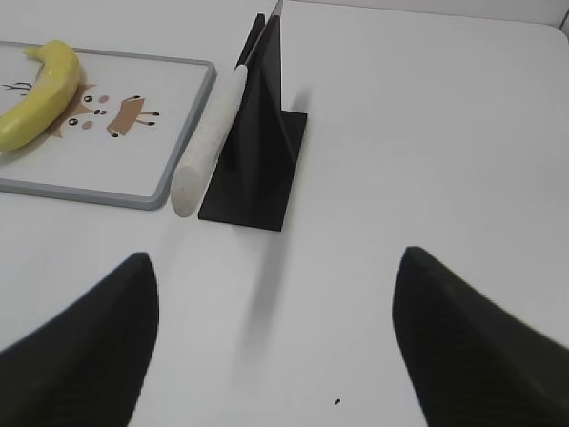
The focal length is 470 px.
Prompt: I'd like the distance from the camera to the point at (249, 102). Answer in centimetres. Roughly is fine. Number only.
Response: 34

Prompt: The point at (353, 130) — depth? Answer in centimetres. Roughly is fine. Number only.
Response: 49

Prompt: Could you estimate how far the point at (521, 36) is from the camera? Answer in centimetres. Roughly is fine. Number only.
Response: 58

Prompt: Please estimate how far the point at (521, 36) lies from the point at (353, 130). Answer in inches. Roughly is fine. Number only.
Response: 11

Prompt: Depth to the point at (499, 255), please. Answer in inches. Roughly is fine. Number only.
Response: 16

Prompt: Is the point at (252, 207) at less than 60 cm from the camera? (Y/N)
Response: Y

